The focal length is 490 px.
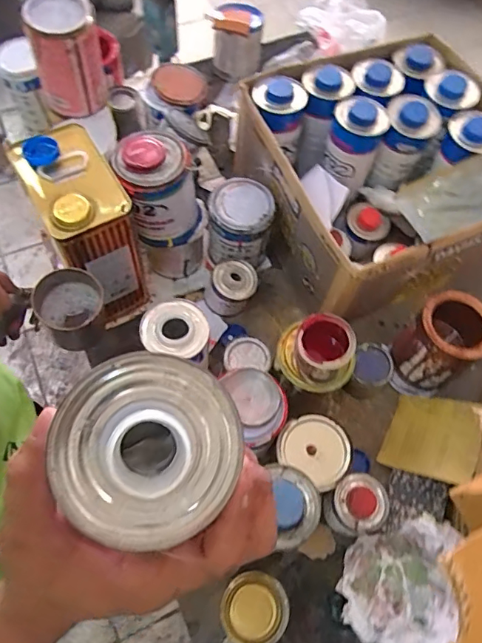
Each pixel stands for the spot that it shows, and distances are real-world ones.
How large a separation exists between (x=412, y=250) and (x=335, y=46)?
0.58 m

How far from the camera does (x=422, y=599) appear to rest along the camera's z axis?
586 millimetres

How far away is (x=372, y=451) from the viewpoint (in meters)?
0.75

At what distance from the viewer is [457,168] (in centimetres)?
81.3

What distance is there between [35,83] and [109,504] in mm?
904

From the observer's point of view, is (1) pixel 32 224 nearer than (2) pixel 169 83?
No

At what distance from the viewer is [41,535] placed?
8.42 inches

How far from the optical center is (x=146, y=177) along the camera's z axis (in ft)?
2.11

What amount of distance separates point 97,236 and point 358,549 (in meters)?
0.54

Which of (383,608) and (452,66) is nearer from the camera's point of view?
(383,608)

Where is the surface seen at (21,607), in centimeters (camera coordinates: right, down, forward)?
(-10.6, 13.9, 23.7)

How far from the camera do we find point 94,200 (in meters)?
0.62

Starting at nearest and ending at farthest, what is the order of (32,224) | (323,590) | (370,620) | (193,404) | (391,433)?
(193,404) → (370,620) → (323,590) → (391,433) → (32,224)

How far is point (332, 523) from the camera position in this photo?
2.243 feet

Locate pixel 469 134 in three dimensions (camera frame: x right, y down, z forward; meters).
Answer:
(0.364, -0.298, 0.781)

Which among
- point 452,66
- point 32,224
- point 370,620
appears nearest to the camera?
point 370,620

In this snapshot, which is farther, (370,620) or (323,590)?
(323,590)

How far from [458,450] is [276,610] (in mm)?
333

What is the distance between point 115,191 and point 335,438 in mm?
432

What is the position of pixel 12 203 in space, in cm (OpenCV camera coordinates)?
(-86.6, -44.8, 185.9)

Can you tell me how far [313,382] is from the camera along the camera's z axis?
651 mm

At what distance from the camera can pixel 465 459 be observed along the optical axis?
2.207 feet

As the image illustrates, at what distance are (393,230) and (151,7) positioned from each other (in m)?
0.84
